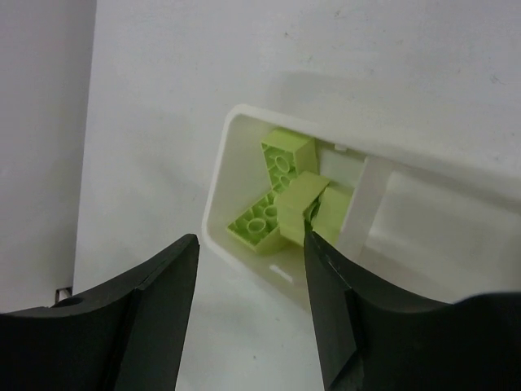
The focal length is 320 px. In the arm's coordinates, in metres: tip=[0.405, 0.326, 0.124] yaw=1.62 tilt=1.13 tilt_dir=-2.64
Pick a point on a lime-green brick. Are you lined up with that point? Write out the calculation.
Lime-green brick: pixel (290, 151)
Going straight down, the gripper lands at: (348, 233)
Gap right in the image ≈ -0.014 m
Gap up in the image ≈ 0.052 m
Image right, in the arm's axes = (cos(yaw), sin(yaw)) = (cos(1.62), sin(1.62)) = (-0.049, 0.999)
Image up, in the arm's axes = (-sin(yaw), cos(yaw)) = (-0.999, -0.049)
Move = gap right × image right + gap up × image up = -0.014 × (-0.049, 0.999) + 0.052 × (-0.999, -0.049) = (-0.051, -0.017) m
Target = tip + move = (0.405, 0.326) + (-0.051, -0.017) = (0.354, 0.309) m
Length of the move = √((-0.051)² + (-0.017)²) = 0.054 m
Lined up (within 0.02 m)? 0.054 ≥ 0.02, so no
